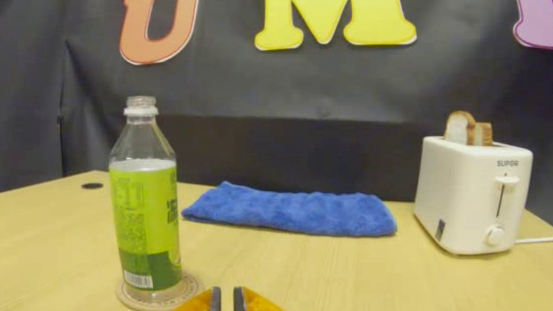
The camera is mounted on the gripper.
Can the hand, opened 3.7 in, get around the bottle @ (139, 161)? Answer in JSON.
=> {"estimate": true}
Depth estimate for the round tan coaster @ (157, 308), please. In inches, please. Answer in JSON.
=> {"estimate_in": 9.8}
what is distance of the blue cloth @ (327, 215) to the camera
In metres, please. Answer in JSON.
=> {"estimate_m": 0.497}
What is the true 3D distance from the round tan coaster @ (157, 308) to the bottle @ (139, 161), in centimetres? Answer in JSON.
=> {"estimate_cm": 15.4}
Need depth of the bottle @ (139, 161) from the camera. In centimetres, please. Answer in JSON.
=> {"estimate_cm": 24.0}
